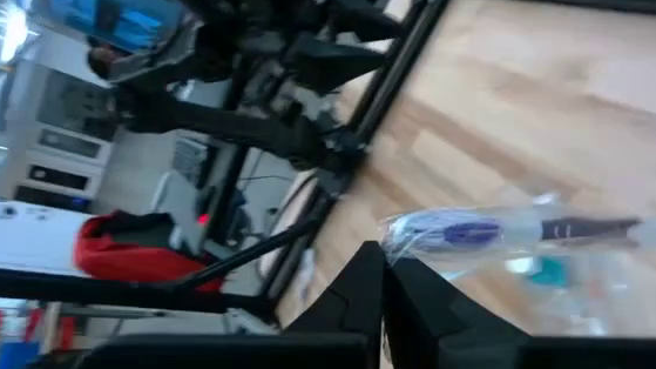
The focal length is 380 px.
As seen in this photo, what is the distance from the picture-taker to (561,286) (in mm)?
400

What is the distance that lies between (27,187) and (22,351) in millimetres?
2223

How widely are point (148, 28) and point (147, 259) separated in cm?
112.8

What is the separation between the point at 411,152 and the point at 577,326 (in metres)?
0.351

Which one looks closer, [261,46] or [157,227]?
[261,46]

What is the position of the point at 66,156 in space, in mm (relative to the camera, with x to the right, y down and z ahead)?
(-3227, -340, 4828)

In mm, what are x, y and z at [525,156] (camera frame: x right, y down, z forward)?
(252, -35, 476)

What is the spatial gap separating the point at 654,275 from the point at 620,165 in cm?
11.6

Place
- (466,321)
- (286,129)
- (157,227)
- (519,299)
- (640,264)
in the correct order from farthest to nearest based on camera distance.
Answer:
(157,227) → (286,129) → (519,299) → (640,264) → (466,321)

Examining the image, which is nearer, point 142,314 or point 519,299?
point 519,299

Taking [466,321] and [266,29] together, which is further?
[266,29]

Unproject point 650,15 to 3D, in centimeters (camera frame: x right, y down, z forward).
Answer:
(35.4, -18.5, 40.2)

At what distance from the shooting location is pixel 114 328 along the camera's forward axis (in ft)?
13.472

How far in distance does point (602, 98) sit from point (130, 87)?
60.5 cm

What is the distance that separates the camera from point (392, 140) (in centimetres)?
68.7

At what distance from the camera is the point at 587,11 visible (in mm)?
461

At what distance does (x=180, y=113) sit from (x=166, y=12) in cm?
42.6

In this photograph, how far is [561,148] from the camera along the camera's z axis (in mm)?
442

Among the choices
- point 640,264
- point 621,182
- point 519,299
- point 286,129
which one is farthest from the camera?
point 286,129

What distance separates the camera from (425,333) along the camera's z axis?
0.208ft

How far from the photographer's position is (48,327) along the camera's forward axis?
3.453 meters

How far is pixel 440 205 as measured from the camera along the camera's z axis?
0.563 meters

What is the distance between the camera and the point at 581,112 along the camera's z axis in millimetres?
435
